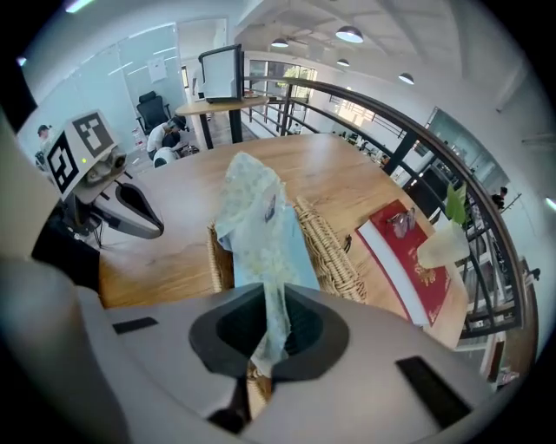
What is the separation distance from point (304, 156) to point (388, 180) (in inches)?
13.74

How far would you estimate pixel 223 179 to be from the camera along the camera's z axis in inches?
12.93

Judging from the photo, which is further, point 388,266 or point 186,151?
point 186,151

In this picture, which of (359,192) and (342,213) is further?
(359,192)

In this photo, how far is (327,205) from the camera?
307 mm

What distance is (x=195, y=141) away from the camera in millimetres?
2000

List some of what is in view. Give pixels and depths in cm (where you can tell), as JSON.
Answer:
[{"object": "tissue pack", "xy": [261, 230]}, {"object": "basket", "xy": [331, 251], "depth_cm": 14.5}]

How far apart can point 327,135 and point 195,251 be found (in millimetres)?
713

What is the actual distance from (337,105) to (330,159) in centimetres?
624.2

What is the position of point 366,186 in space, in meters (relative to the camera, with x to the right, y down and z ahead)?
(0.289, -0.111, 0.369)

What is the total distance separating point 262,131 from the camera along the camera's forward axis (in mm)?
2125

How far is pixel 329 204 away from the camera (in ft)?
1.017

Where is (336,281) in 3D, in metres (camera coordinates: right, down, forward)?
(0.068, 0.069, 0.133)

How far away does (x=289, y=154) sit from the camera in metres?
0.415

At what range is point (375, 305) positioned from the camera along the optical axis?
0.188 meters

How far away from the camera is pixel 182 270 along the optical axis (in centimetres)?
19.8

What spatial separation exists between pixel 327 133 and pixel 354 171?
1.032ft

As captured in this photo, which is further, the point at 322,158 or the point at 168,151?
the point at 168,151
